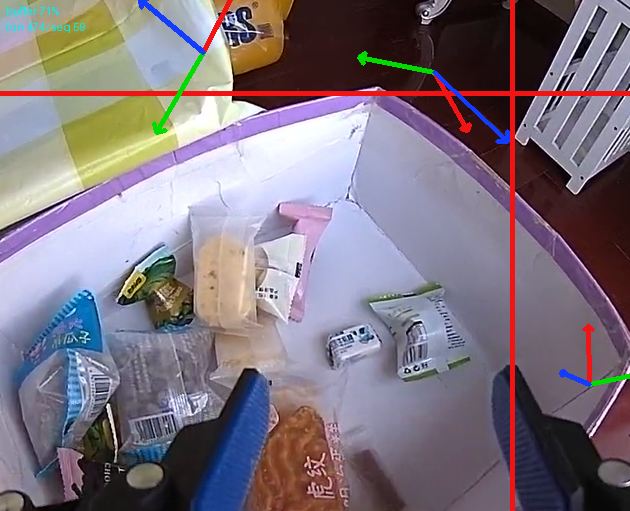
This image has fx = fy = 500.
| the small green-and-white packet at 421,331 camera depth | 0.311 metres |
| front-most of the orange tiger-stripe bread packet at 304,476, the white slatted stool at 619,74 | the orange tiger-stripe bread packet |
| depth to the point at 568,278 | 0.258 metres |
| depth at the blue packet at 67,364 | 0.234 metres |
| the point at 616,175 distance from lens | 1.160 metres |
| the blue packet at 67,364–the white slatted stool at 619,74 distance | 1.051 metres |
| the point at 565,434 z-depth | 0.081 metres |
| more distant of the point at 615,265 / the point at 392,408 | the point at 615,265 |
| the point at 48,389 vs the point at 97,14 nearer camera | the point at 48,389 |
